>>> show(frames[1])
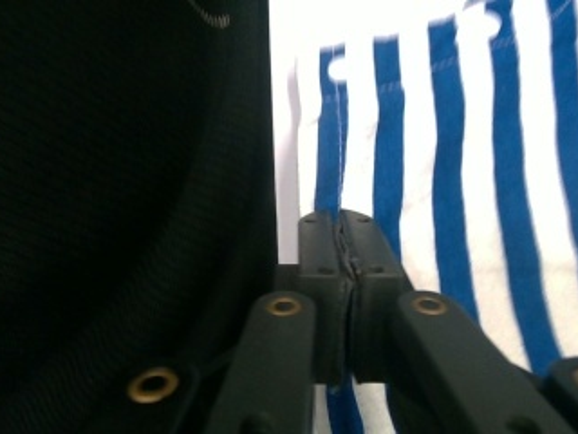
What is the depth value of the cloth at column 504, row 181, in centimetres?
13.1 centimetres
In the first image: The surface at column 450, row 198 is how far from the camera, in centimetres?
13.6 centimetres
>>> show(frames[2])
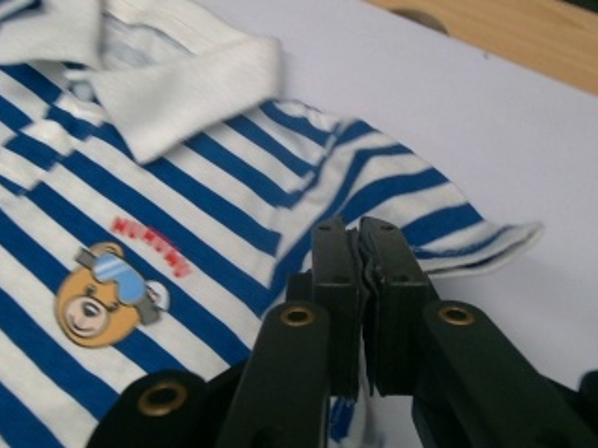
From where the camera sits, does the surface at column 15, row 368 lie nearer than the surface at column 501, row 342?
no
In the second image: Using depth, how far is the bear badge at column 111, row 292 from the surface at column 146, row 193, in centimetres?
4.1 centimetres
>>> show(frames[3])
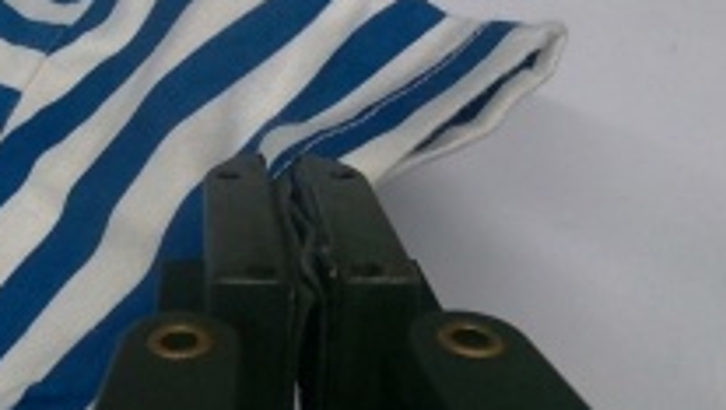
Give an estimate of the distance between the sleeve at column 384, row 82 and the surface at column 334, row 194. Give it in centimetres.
5.3 centimetres
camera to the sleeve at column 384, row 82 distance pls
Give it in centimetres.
14.3 centimetres
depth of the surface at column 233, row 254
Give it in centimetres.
8.1 centimetres
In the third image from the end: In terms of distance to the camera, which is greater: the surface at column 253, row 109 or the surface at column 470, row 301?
the surface at column 253, row 109
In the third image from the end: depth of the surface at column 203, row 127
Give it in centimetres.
16.5 centimetres
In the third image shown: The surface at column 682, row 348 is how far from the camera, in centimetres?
17.5 centimetres
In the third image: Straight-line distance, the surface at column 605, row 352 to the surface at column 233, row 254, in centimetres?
11.1 centimetres
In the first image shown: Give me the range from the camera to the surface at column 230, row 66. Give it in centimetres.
16.7 centimetres
